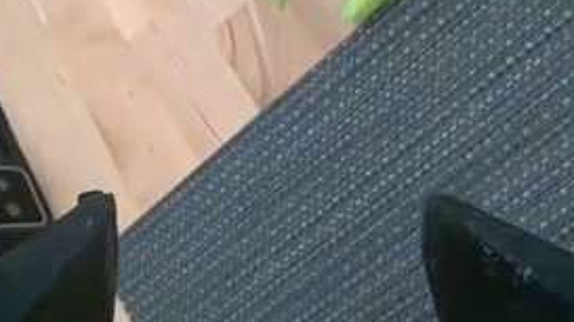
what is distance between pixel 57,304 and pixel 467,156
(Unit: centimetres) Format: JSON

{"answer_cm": 27.4}

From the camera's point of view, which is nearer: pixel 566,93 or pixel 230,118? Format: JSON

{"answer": "pixel 566,93"}

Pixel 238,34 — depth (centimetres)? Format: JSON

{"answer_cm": 37.6}

